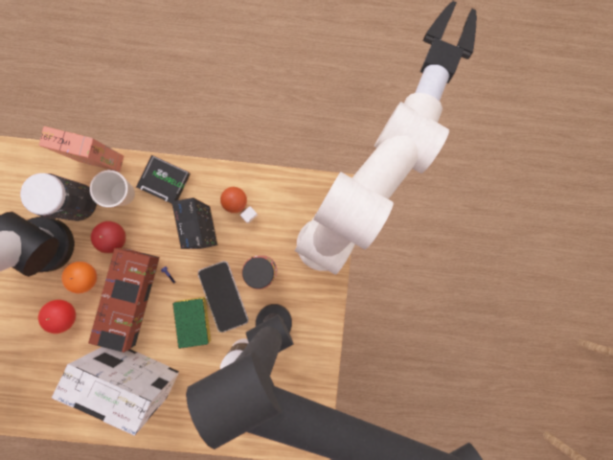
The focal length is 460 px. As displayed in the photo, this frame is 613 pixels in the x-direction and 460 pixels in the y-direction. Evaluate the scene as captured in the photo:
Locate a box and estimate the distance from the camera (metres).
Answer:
(116, 387), 0.790 metres

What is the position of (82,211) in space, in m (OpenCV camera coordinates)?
(-0.457, -0.038, 0.948)

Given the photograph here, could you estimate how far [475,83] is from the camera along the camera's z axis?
6.033 ft

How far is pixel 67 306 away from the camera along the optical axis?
95.2cm

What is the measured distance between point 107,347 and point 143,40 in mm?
1335

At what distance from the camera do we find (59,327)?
3.070 ft

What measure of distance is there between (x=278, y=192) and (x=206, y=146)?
87.9 cm

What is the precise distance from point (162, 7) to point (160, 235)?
4.014 ft

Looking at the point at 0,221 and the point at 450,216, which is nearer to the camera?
the point at 0,221

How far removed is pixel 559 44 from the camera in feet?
6.089

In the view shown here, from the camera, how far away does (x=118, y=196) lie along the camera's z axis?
1002 millimetres

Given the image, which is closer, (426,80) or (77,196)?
(426,80)

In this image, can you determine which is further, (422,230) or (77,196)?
(422,230)

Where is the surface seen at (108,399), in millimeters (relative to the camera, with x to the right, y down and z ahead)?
(-336, 287, 789)

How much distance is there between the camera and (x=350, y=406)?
1768 mm

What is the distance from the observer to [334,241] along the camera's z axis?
0.777 m

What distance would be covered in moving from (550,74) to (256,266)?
5.237 ft

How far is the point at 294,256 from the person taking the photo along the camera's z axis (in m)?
1.011
